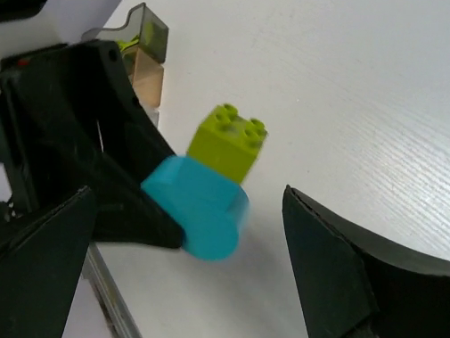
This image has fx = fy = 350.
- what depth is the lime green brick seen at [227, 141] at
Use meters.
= 0.158
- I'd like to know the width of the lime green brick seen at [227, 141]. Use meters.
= 0.030
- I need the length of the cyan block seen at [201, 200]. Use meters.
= 0.058
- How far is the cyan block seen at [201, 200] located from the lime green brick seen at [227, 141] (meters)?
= 0.035
